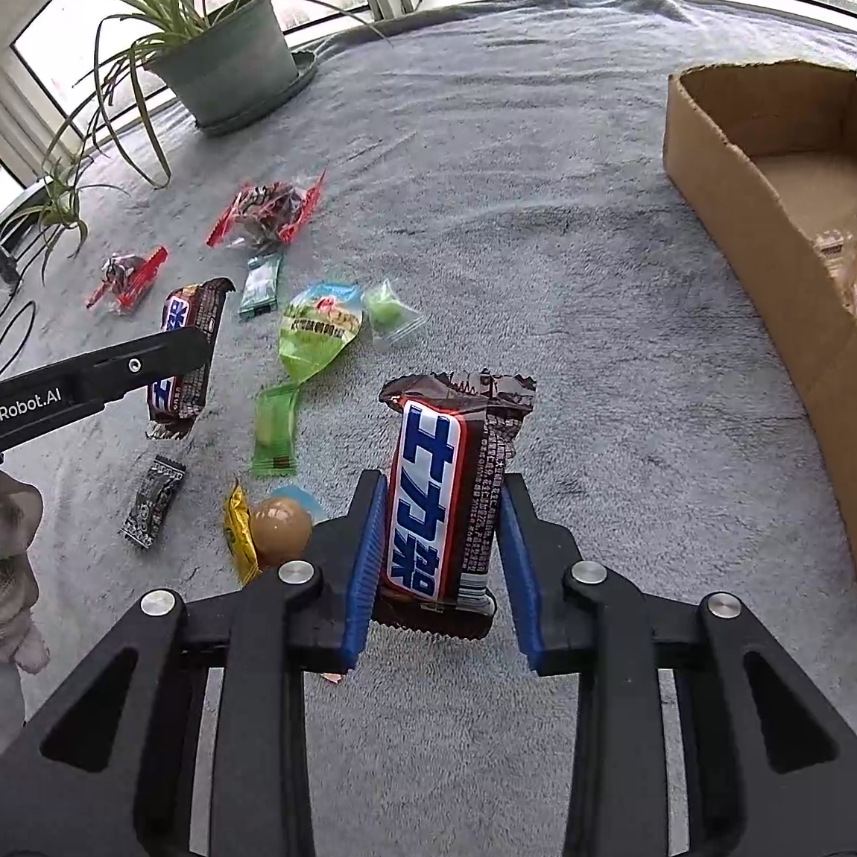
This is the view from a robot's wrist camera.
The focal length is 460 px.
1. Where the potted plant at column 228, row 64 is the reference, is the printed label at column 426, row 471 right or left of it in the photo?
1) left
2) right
2) right
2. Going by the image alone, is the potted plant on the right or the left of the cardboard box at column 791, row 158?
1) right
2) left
2) left
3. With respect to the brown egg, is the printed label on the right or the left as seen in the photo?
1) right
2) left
1) right
